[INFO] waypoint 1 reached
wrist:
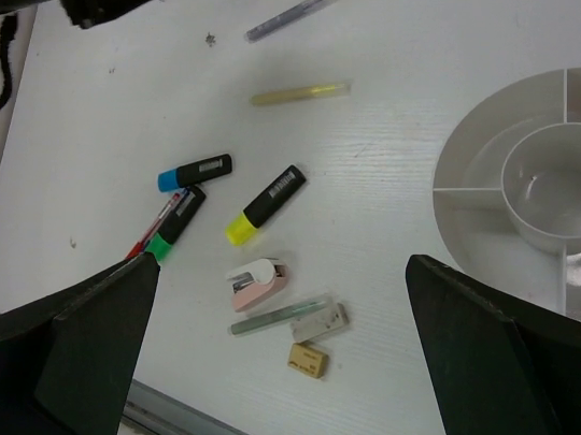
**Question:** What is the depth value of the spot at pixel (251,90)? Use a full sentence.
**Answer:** The scene depth at the spot at pixel (251,90) is 48.9cm.

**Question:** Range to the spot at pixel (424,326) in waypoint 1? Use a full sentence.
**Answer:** The range from the camera to the spot at pixel (424,326) in waypoint 1 is 13.2cm.

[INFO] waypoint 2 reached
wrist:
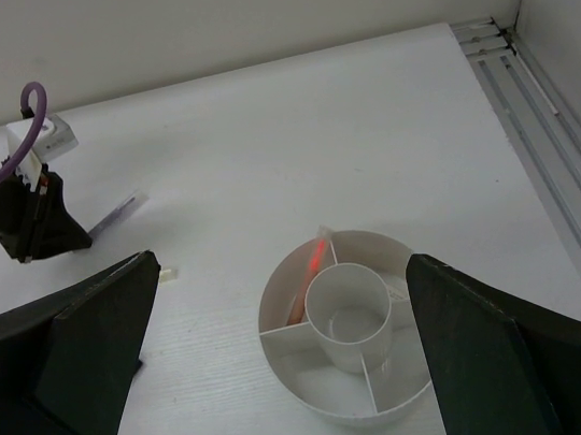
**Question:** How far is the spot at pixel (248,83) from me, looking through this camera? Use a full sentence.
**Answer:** The depth of the spot at pixel (248,83) is 63.2cm.

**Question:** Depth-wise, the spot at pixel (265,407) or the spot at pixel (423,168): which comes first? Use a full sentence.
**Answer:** Measured from the camera, the closer of the spot at pixel (265,407) and the spot at pixel (423,168) is the spot at pixel (265,407).

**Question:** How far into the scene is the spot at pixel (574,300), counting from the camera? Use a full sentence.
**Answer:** The camera's distance to the spot at pixel (574,300) comes out to 38.7cm.

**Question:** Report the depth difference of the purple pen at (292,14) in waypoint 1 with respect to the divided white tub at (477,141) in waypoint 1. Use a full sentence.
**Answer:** Relative to the camera, the purple pen at (292,14) in waypoint 1 is deeper than the divided white tub at (477,141) in waypoint 1 by 18.4cm.

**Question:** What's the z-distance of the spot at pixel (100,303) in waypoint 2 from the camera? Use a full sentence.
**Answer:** The spot at pixel (100,303) in waypoint 2 is at a depth of 10.6cm.

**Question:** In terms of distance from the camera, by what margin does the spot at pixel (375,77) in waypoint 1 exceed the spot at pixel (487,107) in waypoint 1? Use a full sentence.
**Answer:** The difference in camera distance, the spot at pixel (375,77) in waypoint 1 minus the spot at pixel (487,107) in waypoint 1, is 14.0cm.

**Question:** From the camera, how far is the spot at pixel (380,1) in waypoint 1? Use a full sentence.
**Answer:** The spot at pixel (380,1) in waypoint 1 sits 42.1cm from the camera.

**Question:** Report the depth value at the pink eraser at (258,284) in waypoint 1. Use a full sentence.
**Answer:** The scene depth at the pink eraser at (258,284) in waypoint 1 is 41.7cm.

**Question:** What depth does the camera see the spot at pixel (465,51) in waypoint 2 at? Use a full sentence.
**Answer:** The spot at pixel (465,51) in waypoint 2 has a depth from the camera of 60.2cm.

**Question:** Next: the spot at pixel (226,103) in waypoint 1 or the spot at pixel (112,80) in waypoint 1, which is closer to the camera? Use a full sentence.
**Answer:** Looking at the spot at pixel (226,103) in waypoint 1 and the spot at pixel (112,80) in waypoint 1, what sits nearer the lens is the spot at pixel (226,103) in waypoint 1.

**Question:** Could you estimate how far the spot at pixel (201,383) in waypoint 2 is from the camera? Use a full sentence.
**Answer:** From the lens, the spot at pixel (201,383) in waypoint 2 is about 41.6cm away.

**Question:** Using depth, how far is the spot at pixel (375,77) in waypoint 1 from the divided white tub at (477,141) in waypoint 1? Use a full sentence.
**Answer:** The spot at pixel (375,77) in waypoint 1 and the divided white tub at (477,141) in waypoint 1 are 15.6cm apart.

